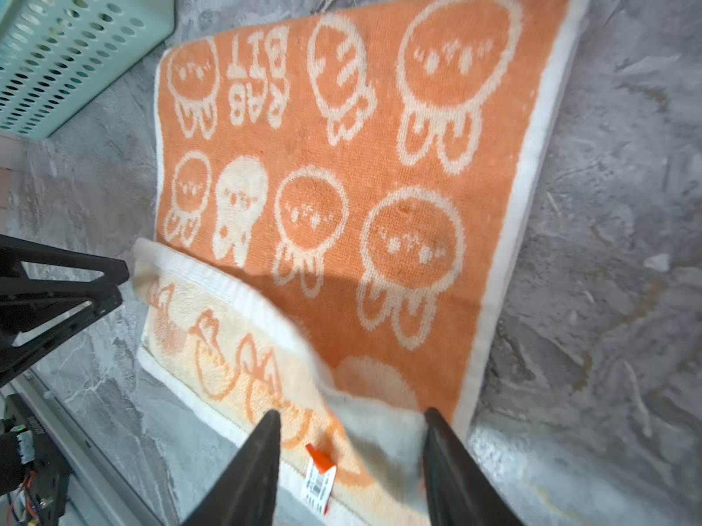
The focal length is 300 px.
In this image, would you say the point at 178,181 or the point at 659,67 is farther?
the point at 178,181

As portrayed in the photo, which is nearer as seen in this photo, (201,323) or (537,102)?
(537,102)

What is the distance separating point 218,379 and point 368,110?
18.0 centimetres

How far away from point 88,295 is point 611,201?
0.902 ft

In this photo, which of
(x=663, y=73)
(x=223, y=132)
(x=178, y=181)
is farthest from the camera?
(x=178, y=181)

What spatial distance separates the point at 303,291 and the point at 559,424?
12.4 cm

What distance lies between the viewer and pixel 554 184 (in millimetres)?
113

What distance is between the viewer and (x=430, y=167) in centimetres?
13.0

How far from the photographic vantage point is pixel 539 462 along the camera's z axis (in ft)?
0.37

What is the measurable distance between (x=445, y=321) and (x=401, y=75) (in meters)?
0.11

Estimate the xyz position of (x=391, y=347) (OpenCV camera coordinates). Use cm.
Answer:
(1.8, 3.7, 13.7)

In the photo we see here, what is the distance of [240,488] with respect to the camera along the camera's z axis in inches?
2.39

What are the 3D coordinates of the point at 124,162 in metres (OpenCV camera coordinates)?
(-0.216, -0.090, 0.280)

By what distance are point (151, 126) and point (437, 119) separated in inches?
10.06

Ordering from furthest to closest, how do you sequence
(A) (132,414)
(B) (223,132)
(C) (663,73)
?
(A) (132,414) > (B) (223,132) > (C) (663,73)

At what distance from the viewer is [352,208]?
0.15 meters

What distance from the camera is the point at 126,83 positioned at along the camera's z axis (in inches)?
11.01

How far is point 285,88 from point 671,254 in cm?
18.6

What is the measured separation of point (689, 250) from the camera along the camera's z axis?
95 mm

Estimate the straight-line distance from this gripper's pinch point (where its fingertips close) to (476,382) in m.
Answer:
0.06

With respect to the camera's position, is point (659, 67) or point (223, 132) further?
point (223, 132)

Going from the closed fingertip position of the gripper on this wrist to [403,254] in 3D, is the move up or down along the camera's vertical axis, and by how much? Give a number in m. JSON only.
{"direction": "up", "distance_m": 0.053}

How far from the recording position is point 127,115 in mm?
280

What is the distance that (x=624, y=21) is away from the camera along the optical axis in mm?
103

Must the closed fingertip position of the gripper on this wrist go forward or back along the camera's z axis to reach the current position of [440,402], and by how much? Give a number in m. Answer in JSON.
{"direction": "forward", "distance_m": 0.031}

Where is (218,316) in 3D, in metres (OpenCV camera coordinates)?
(-0.085, 0.032, 0.190)

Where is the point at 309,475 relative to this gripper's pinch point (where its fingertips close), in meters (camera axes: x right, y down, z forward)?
(-0.022, 0.059, 0.067)
